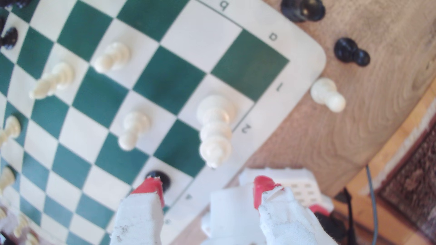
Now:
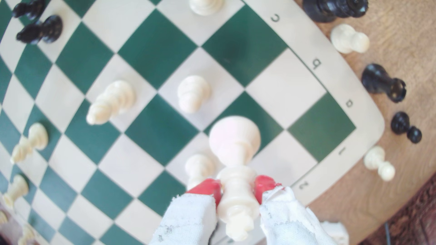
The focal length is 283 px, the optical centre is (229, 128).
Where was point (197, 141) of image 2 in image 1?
[129, 99]
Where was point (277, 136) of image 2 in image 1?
[201, 81]
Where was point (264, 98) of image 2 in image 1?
[179, 47]
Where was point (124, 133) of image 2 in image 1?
[71, 105]
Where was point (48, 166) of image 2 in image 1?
[24, 151]
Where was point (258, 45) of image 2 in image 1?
[164, 0]
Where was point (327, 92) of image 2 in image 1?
[243, 29]
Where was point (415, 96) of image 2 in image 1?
[359, 20]
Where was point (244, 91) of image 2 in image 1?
[160, 45]
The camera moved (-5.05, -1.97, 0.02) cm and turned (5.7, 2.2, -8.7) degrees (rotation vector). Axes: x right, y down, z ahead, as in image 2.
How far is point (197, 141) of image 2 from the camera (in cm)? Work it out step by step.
In image 1: (129, 99)
Lens distortion: too large to triangulate
Estimated depth ≈ 17.3 cm
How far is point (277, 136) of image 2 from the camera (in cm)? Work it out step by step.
In image 1: (201, 81)
Lens distortion: small
Without the rotation = (201, 81) rotated by (-5.7, -2.2, 8.7) degrees = (196, 105)
Disparity in x = 196 - 277 = -81 px
Pixels from centre = 196 - 229 = -33 px
Depth = (focal length · move right - pixels from centre · move ahead) / disparity = (283 · (-5.05) - (-33) · 0.02) / (-81) = (-1429.15 - (-0.66)) / (-81) = -1428.49 / (-81) = 17.6 cm
